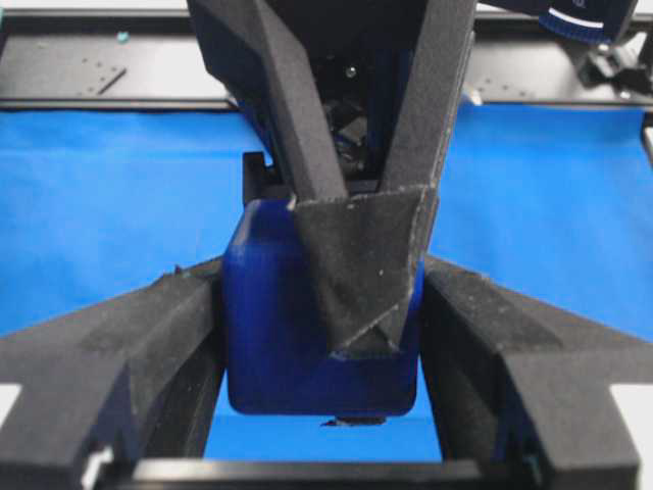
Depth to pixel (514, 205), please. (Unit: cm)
58.2 cm
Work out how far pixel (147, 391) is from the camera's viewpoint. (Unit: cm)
9.7 cm
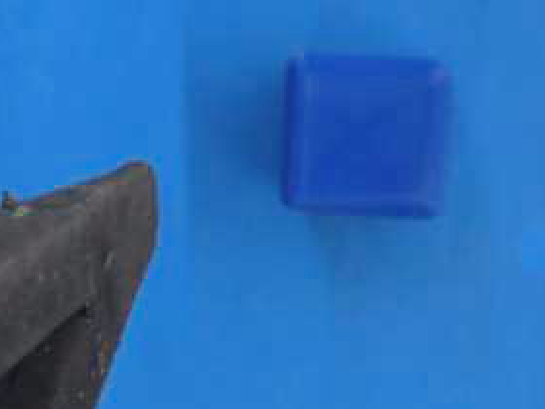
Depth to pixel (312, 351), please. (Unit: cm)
34.8 cm
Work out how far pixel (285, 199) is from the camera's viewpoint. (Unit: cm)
30.2 cm
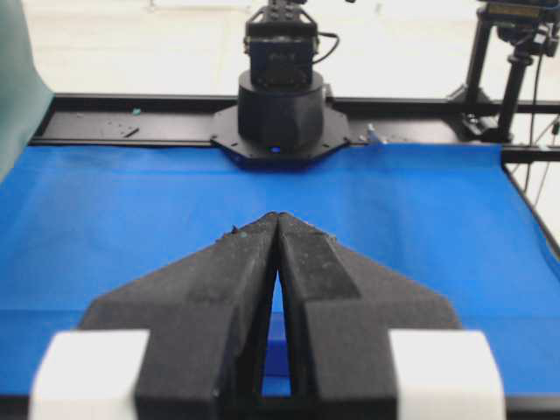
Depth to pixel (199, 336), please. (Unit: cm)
8.9 cm
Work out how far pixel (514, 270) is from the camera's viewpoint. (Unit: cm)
59.3 cm
